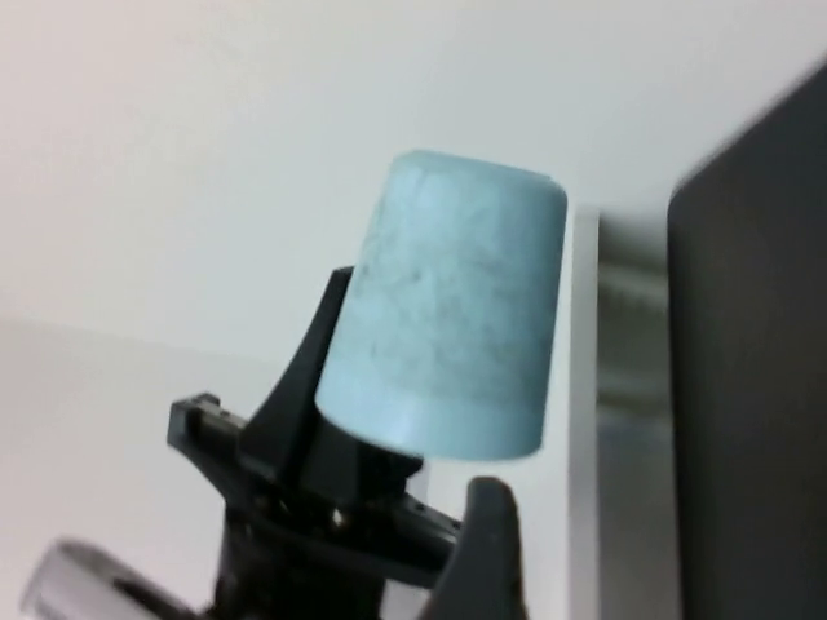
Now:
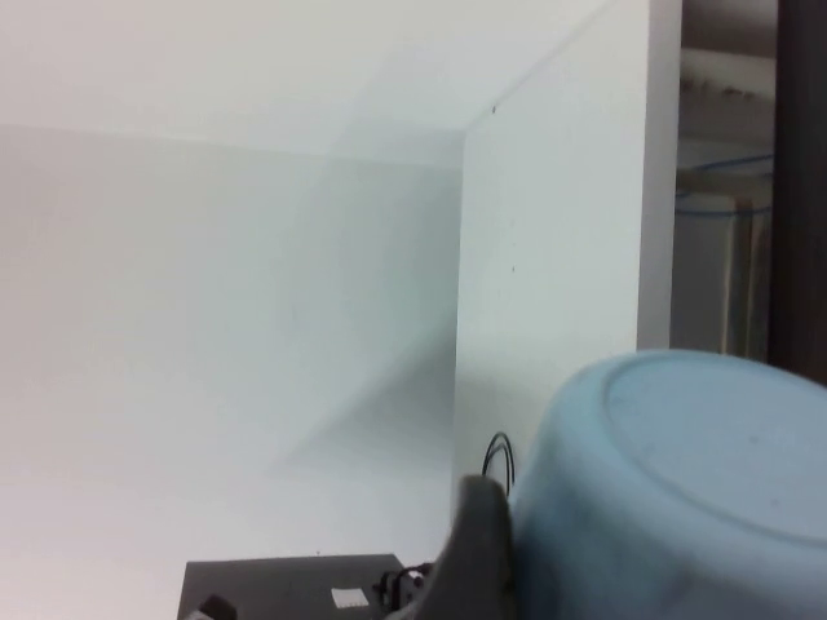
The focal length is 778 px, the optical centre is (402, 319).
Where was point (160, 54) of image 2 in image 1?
[175, 211]
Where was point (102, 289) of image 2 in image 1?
[98, 413]
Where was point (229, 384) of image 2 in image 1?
[201, 504]
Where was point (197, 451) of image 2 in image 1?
[165, 567]
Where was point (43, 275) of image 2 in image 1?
[49, 398]
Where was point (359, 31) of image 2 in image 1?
[331, 195]
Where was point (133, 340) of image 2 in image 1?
[120, 459]
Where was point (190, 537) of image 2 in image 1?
out of view
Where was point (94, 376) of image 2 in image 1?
[80, 490]
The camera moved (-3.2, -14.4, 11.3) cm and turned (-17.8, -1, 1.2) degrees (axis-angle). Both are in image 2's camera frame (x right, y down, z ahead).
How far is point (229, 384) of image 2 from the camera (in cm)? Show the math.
Same point in image 1: (201, 504)
Lens distortion: small
Corrected for the turn = (201, 504) rotated by (17.8, 1, -1.2) degrees = (222, 262)
Disparity in y = 262 - 384 = -122 px
Pixels from centre = 262 - 319 = -57 px
Depth = (focal length · move down - pixels from centre · move ahead) / disparity = (778 · (-14.4) - (-57) · 11.3) / (-122) = (-11203.2 - (-644.1)) / (-122) = -10559.1 / (-122) = 86.5 cm
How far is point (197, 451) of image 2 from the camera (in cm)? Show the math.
Same point in image 1: (165, 567)
Lens distortion: small
Corrected for the turn = (165, 567) rotated by (17.8, 1, -1.2) degrees = (193, 321)
Disparity in y = 321 - 451 = -130 px
Pixels from centre = 321 - 319 = 2 px
Depth = (focal length · move down - pixels from centre · move ahead) / disparity = (778 · (-14.4) - 2 · 11.3) / (-130) = (-11203.2 - 22.6) / (-130) = -11225.8 / (-130) = 86.4 cm
